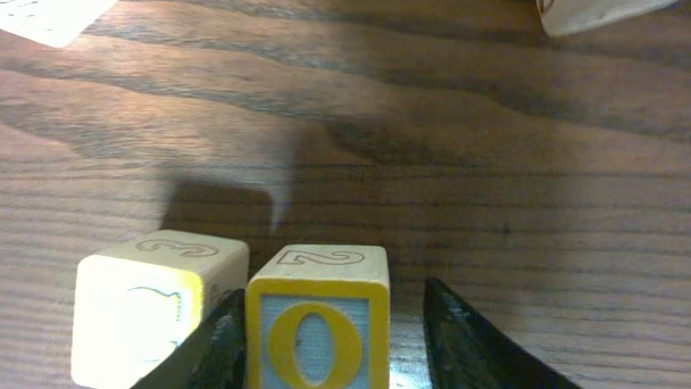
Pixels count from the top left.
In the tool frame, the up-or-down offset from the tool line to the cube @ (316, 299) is 19mm up.
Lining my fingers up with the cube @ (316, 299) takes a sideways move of 2mm left.
